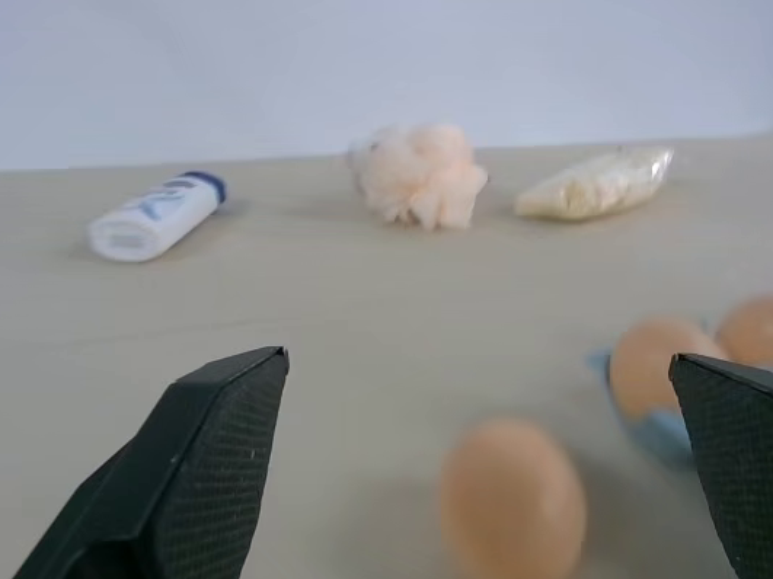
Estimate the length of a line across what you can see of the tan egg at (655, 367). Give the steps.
Physical size ≈ 3.9 cm
Opposite edges: (620, 408), (694, 323)
Apparent size = √((694 − 620)² + (408 − 323)²) = 113 px
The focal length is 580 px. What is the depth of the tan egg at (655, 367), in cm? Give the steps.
Distance = focal length × physical size ÷ apparent size = 580 × 3.9 ÷ 113 = 20.0 cm
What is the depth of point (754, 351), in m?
0.20
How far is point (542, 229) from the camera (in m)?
0.46
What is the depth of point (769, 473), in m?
0.07
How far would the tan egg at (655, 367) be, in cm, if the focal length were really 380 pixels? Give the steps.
Distance = focal length × physical size ÷ apparent size = 380 × 3.9 ÷ 113 = 13.1 cm
